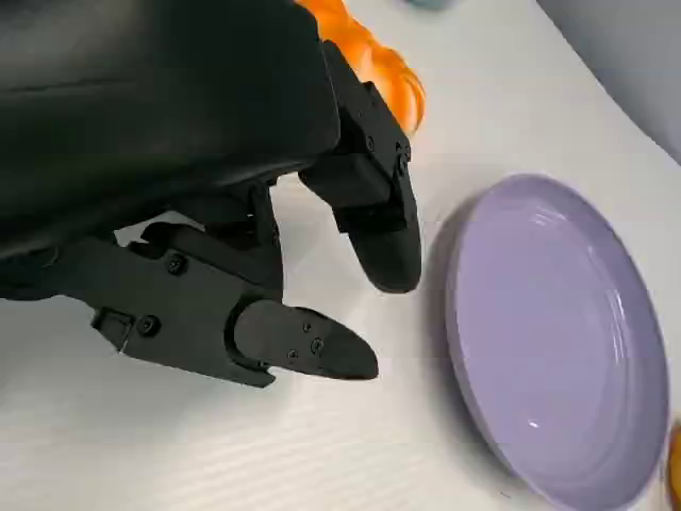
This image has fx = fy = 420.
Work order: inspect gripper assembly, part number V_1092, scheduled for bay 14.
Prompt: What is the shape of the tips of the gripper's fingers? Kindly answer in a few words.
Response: Tapered with rounded ends

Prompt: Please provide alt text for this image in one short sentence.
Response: A black robotic gripper is positioned beside a purple dish on a white surface.

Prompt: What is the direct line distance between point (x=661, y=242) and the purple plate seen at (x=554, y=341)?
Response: about 18.8 centimetres

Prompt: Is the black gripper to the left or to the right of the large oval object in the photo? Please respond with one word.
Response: Left

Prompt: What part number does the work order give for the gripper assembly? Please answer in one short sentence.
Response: The part number given is V_1092.

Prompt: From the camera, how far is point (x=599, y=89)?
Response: about 37.9 centimetres

